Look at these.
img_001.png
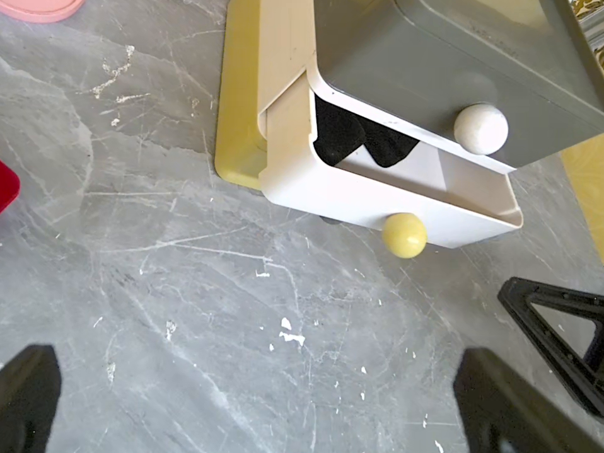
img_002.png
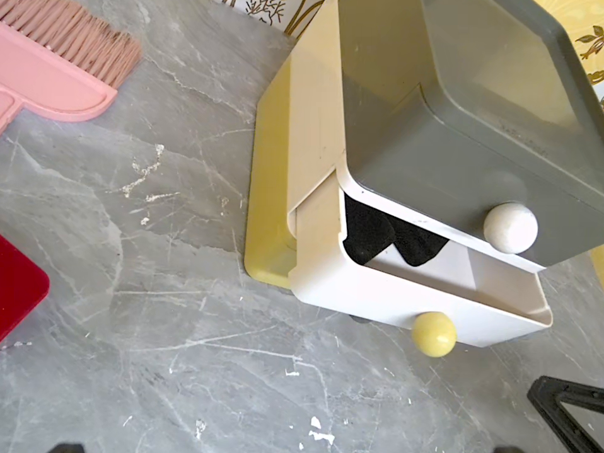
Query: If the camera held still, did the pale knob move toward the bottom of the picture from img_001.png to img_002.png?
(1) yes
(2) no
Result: 1
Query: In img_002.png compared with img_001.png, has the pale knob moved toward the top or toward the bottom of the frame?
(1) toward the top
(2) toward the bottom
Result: 2
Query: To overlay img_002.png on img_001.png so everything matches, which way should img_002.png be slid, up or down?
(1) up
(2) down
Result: 1
